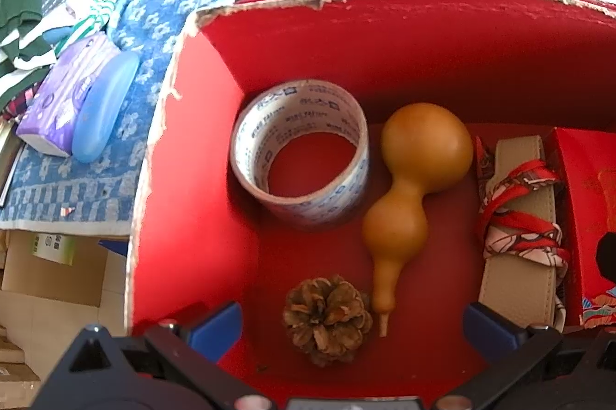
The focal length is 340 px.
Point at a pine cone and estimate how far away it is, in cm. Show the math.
Position in the image: (328, 321)
Edge pixels: (293, 289), (359, 346)
Apparent size = √((359 − 293)² + (346 − 289)²) = 87 px
True size ≈ 4.7 cm
Distance = focal length × true size / apparent size = 340 × 4.7 / 87 = 18.4 cm
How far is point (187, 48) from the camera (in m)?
0.13
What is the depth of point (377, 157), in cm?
23.0
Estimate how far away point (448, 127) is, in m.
0.18
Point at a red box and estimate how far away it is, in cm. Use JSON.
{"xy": [607, 192], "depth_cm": 17.4}
